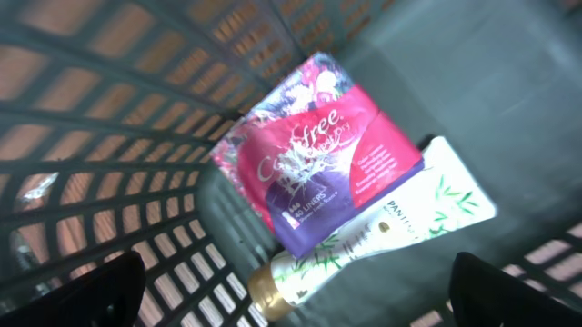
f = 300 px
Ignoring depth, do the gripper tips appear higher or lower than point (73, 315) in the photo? higher
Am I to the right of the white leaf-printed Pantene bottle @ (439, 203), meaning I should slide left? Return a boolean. false
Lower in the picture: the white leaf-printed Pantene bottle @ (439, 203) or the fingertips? the fingertips
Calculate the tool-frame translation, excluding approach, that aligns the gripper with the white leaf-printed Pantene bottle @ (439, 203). 0.120m to the right and 0.061m down
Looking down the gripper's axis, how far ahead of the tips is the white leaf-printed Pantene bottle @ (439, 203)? 0.129m
